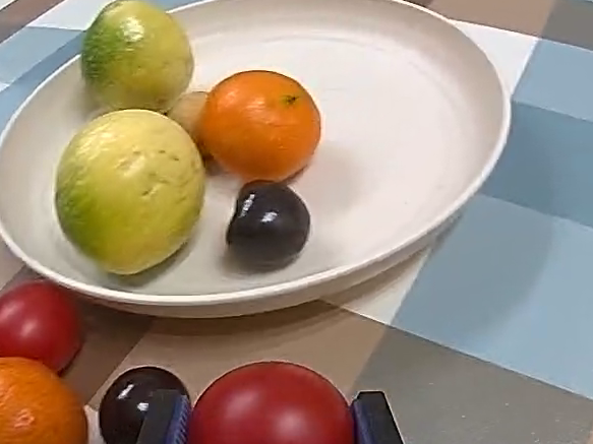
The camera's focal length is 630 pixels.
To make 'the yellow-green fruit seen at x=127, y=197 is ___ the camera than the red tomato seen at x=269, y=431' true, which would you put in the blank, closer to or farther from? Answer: farther from
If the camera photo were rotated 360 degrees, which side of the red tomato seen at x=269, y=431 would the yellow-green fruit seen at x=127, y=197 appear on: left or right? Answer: left
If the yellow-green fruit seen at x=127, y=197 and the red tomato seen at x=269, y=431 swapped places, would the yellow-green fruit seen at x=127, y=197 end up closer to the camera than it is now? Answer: yes
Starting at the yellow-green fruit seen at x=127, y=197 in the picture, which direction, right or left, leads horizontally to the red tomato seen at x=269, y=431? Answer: right
